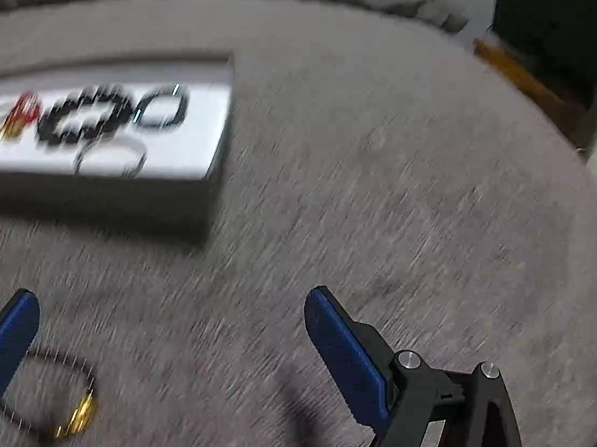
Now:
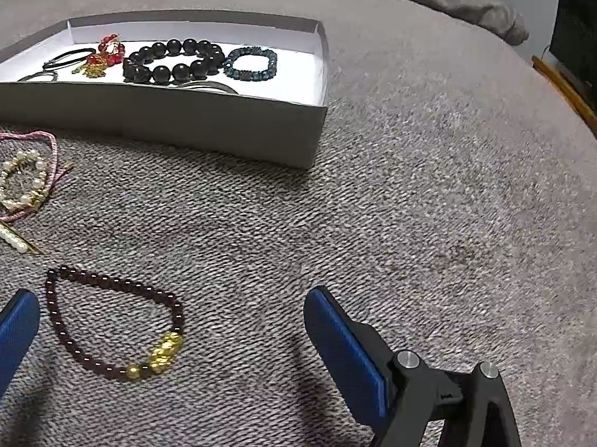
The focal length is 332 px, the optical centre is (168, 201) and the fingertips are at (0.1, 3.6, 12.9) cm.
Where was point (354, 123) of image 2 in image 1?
[263, 163]
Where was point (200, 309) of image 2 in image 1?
[112, 374]
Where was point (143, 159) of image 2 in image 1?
[52, 230]
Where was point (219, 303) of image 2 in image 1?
[127, 367]
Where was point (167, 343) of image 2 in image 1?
[85, 405]
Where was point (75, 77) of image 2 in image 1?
out of view
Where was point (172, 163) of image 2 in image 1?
[78, 232]
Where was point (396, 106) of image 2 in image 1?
[313, 132]
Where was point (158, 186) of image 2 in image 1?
[67, 257]
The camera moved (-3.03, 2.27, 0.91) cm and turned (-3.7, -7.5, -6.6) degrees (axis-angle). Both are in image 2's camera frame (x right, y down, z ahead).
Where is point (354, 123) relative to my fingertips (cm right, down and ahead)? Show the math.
Same point in image 1: (263, 163)
Lens distortion: too large to triangulate
Depth ~ 18.7 cm
Right of the camera ~ 12.1 cm
Down from the camera ~ -5.1 cm
Offset = (right, down, depth) - fingertips = (12.1, -5.1, 18.7) - (0.1, 3.6, 12.9) = (12.0, -8.7, 5.8) cm
Is that point where the fingertips would close? no
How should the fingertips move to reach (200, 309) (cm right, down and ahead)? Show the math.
Same point in image 1: (112, 374)
Lens distortion: too large to triangulate
Depth ~ 13.8 cm
Right of the camera ~ 1.4 cm
Down from the camera ~ 4.7 cm
Offset = (right, down, depth) - fingertips = (1.4, 4.7, 13.8) - (0.1, 3.6, 12.9) = (1.3, 1.1, 0.9) cm
Is that point where the fingertips would close? maybe
